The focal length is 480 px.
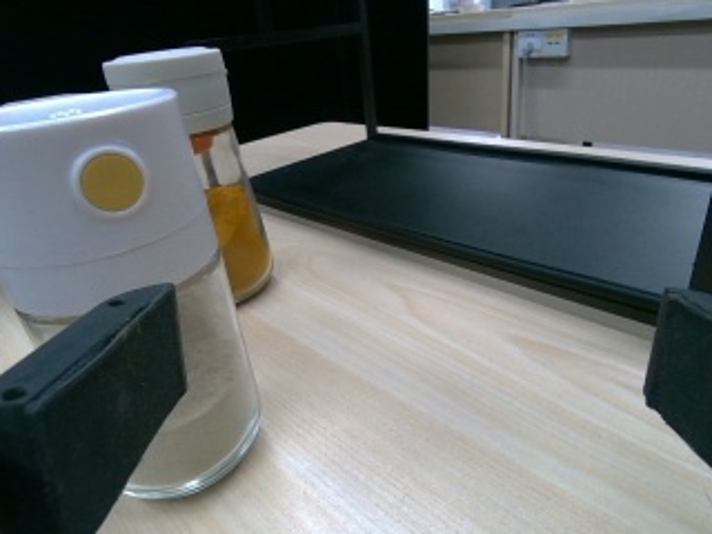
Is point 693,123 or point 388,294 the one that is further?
point 693,123

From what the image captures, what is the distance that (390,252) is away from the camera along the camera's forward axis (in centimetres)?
32.7

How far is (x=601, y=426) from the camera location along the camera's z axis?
0.586 ft

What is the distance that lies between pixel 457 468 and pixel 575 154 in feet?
1.208

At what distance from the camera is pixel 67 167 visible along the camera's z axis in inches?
4.53

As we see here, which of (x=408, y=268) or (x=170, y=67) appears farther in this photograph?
(x=408, y=268)

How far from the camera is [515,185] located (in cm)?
40.1

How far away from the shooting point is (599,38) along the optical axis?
4.087 feet

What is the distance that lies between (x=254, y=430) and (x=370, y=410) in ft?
0.155

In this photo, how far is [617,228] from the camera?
0.318 meters

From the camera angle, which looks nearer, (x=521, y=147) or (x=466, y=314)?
(x=466, y=314)

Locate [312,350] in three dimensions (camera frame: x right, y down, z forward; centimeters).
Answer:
(-2.1, 4.1, 24.0)

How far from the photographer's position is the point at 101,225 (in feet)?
0.407

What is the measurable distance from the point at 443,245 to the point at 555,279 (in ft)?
0.243

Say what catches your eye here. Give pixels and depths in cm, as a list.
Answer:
- black two-shelf metal rack (517,210): 35.7 cm

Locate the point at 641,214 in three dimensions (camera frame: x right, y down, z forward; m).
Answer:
(0.200, -0.037, 0.332)

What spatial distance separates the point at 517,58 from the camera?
1.372m

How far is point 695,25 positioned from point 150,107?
1.430 meters
